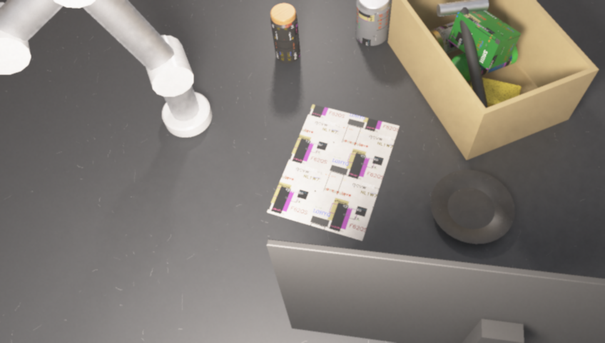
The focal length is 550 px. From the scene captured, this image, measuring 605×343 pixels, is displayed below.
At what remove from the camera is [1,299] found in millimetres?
1109

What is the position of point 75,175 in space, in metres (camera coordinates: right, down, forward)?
(-0.512, 0.009, 1.245)

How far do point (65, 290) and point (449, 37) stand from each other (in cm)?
99.4

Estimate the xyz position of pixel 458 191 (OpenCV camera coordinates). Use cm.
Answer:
(32.9, 4.3, 116.2)

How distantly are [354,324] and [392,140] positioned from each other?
19.24 inches

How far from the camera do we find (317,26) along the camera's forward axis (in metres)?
1.429

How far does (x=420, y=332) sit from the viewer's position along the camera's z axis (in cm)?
86.9

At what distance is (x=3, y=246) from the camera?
1.167 metres

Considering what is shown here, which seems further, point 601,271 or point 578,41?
point 578,41

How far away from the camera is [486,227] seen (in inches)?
43.94

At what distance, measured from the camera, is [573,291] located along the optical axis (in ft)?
2.051

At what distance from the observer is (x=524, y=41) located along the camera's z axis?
1.273 meters

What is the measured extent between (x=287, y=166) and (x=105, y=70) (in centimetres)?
55.3

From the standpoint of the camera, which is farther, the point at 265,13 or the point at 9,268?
the point at 265,13

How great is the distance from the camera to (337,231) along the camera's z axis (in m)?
1.137

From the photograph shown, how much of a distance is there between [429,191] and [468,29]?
370 mm

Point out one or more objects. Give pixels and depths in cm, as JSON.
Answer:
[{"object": "jar", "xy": [285, 33], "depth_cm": 127.5}, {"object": "hammer", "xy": [469, 41], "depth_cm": 121.0}]
